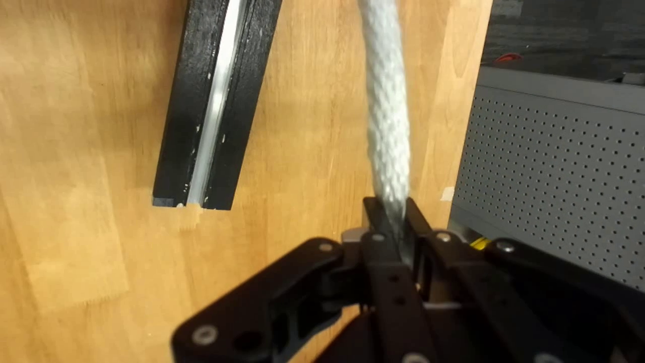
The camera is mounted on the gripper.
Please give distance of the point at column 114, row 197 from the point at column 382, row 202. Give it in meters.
0.295m
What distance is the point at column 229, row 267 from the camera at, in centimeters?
43.8cm
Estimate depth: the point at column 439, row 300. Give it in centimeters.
11.6cm
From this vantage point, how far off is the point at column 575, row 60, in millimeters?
1744mm
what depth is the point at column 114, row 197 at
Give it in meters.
0.350m
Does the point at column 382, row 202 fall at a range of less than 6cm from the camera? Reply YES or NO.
NO
